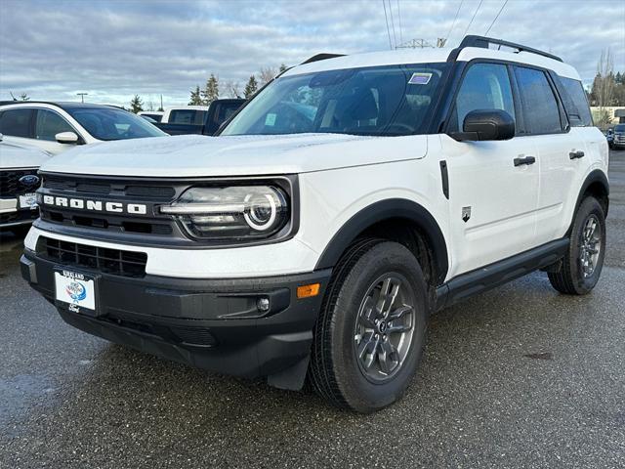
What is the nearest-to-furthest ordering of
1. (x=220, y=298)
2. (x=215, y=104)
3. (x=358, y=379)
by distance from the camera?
1. (x=220, y=298)
2. (x=358, y=379)
3. (x=215, y=104)

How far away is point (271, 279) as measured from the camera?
2.35 m

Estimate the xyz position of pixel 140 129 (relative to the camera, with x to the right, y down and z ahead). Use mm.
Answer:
(-2468, -1503, 8398)

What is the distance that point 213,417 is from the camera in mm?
2908

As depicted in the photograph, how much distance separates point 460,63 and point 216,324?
2239mm

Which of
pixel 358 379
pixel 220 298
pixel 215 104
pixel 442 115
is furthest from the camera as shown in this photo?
pixel 215 104

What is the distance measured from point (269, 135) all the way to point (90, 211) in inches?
49.7

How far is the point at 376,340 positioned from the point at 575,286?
2.69 meters

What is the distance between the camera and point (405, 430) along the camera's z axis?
9.16 feet

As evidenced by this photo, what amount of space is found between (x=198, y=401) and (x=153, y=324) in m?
0.81

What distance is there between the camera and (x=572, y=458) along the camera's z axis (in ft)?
8.35

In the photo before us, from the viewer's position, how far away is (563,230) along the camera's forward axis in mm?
4617

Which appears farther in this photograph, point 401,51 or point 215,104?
point 215,104

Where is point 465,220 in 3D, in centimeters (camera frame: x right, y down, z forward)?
(88, -8, 337)

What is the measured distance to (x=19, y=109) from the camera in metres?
8.48

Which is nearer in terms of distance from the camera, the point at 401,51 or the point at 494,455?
the point at 494,455

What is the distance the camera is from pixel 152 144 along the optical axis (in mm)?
3072

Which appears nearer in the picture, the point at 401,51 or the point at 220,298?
the point at 220,298

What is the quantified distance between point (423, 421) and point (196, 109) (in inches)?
549

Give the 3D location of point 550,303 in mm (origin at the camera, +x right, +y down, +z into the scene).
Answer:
(1978, 573, 4879)

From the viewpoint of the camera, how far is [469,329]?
13.8ft

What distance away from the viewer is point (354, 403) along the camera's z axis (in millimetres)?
2799

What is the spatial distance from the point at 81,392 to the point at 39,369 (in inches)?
18.3
